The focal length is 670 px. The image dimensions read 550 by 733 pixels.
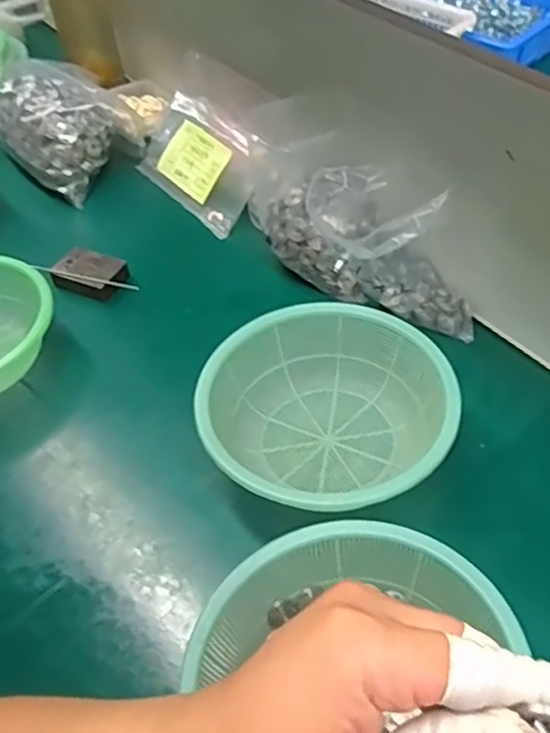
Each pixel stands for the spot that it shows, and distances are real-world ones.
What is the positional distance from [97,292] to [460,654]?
55.3 cm

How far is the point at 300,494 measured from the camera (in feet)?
1.445

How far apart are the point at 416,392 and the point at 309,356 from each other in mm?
97

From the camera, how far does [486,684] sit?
0.631 ft

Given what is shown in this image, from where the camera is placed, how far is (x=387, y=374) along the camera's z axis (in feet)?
1.836

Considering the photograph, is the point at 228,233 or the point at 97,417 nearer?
the point at 97,417

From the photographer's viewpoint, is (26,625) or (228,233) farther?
(228,233)

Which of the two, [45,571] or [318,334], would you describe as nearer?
[45,571]

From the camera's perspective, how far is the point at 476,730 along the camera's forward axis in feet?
0.625

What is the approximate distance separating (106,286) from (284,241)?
0.180 meters

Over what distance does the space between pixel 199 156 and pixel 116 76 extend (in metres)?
0.275

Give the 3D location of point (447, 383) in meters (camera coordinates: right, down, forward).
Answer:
(0.127, 0.013, 0.484)

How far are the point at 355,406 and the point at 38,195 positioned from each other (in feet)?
1.597

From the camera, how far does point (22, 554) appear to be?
48.7 cm

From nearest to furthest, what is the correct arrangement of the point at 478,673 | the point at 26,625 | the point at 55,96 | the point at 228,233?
the point at 478,673, the point at 26,625, the point at 228,233, the point at 55,96

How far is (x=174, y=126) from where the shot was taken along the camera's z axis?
0.818m

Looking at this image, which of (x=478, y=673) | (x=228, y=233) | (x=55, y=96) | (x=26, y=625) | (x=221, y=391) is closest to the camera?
(x=478, y=673)

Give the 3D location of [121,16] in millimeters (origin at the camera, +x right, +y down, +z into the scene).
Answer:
(-199, -459, 935)

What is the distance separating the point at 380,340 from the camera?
55.8cm

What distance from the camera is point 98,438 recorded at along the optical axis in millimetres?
573

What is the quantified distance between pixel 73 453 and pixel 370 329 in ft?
0.870

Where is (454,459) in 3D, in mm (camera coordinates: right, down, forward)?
(143, 74, 515)

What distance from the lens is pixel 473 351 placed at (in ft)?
1.945
